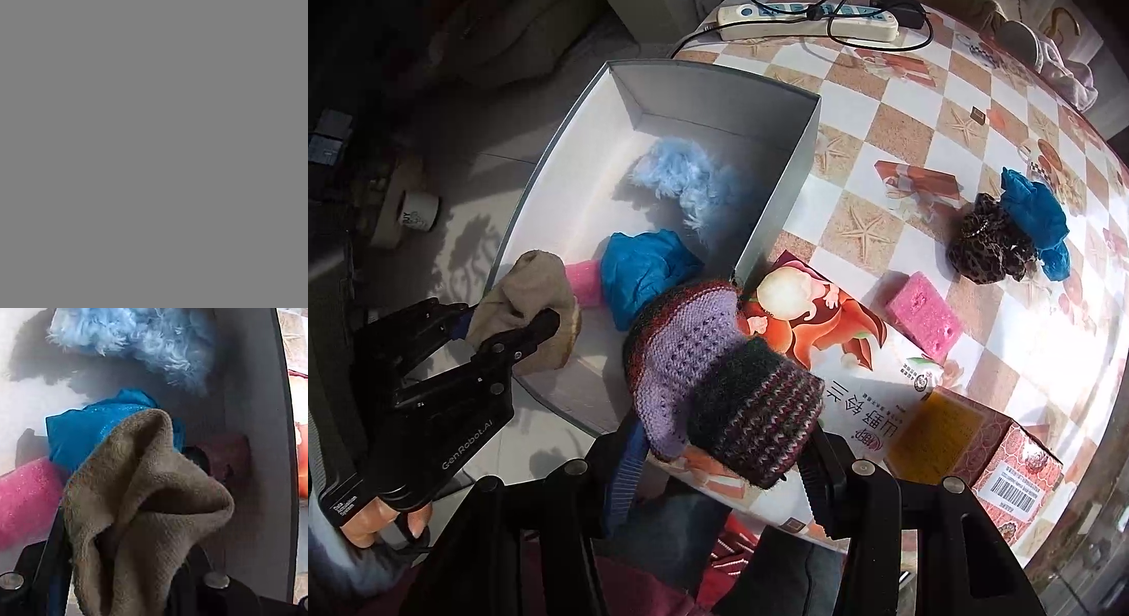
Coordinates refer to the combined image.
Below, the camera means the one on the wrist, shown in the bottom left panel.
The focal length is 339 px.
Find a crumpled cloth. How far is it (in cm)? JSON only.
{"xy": [86, 431], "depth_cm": 20.9}
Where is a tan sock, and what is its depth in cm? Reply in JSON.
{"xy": [142, 525], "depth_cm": 8.7}
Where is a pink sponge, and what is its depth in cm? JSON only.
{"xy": [12, 508], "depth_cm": 21.8}
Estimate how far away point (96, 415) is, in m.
0.213
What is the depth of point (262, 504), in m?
0.196
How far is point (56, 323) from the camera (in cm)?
23.4
